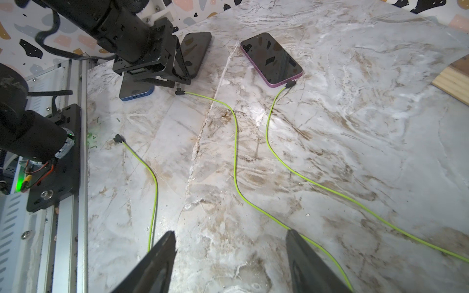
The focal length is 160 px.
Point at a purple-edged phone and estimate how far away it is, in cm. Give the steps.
Location: (279, 69)
Endpoints: (256, 69), (284, 49)
Span in the image = sqrt((284 - 256)^2 + (69 - 49)^2) = 34 px
Actual span: about 7.2 cm
Distance = focal length * actual span / span in the image = 160 * 7.2 / 34 = 33.9 cm
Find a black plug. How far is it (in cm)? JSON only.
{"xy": [118, 138], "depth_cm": 28.6}
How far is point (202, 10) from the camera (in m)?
0.523
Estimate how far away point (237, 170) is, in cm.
23.5
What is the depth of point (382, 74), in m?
0.283
